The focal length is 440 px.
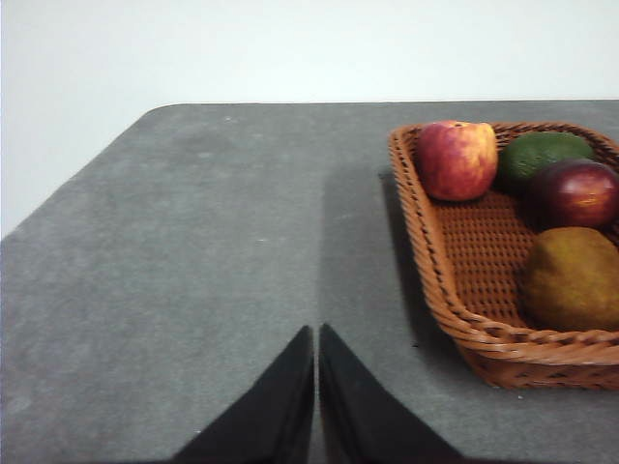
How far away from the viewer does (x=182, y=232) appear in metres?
0.392

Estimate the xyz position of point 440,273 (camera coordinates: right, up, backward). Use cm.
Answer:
(6.7, -2.2, -23.9)

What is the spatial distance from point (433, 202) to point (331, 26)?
38.1cm

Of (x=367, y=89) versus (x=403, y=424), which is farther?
(x=367, y=89)

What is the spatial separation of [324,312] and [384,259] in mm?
77

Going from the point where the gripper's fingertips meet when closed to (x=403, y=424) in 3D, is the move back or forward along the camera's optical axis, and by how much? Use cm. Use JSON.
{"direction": "back", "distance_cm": 4.8}

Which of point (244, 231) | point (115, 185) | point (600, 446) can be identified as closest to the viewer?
point (600, 446)

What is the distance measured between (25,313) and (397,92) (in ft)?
1.927

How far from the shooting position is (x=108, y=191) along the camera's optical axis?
461 mm

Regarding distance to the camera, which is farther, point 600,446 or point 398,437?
point 600,446

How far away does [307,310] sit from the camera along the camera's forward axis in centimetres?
30.4

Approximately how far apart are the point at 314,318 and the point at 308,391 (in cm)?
19.5

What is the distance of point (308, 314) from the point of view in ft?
0.985

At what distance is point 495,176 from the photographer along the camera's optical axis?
408 mm

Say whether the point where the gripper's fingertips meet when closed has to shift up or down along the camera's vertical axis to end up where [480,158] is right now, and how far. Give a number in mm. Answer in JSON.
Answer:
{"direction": "up", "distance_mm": 92}

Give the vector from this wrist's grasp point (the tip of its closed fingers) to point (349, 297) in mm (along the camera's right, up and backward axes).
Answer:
(23, -17, -192)

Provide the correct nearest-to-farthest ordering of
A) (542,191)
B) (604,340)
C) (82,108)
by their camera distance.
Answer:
(604,340), (542,191), (82,108)

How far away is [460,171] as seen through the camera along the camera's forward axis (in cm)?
36.8

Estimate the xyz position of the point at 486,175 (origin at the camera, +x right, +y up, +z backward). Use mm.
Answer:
(145, 49, -375)

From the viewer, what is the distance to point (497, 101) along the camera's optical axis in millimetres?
705

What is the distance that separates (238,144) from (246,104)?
0.174m

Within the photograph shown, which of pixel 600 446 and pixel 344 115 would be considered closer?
pixel 600 446

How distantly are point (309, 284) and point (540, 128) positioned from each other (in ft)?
0.907

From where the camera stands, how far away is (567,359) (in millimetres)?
195

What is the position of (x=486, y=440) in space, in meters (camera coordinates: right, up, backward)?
(0.086, -0.105, -0.222)

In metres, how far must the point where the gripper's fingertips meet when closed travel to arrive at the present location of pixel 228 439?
0.053

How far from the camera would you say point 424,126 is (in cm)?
42.7
